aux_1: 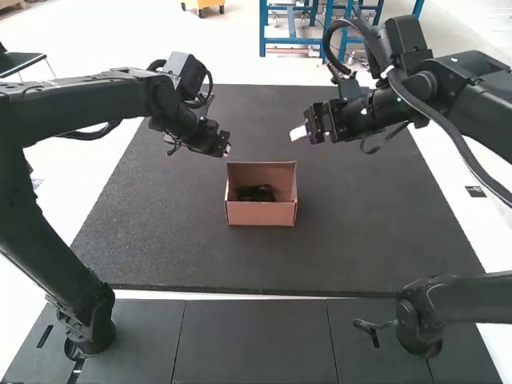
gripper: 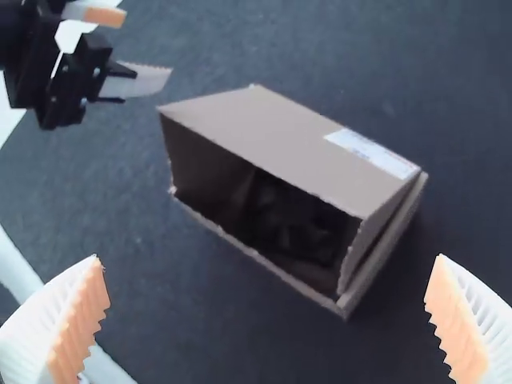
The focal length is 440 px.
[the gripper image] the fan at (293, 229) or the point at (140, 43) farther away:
The point at (140, 43)
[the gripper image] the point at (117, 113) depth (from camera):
53.0 centimeters
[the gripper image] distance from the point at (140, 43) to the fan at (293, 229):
36.3 centimeters
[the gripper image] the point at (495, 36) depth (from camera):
45.8 centimeters
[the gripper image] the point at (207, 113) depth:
32.2 centimeters
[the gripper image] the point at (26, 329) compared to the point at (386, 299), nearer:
The point at (26, 329)
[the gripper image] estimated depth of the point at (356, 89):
46.8 centimeters
